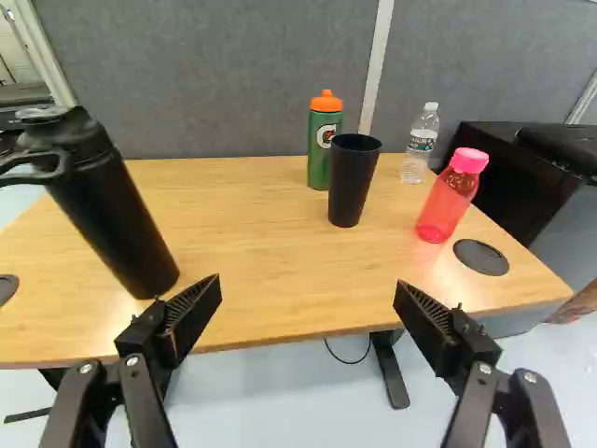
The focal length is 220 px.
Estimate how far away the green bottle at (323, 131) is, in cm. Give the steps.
Actual size: about 22.1 cm
Endpoints: (319, 189), (327, 90)
Size in pixels = sqrt((327 - 319)^2 + (189 - 90)^2) = 99 px
Depth = focal length * actual size / size in pixels = 220 * 22.1 / 99 = 49.1 cm
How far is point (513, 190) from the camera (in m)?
0.61
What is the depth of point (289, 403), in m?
0.80
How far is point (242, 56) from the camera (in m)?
0.60
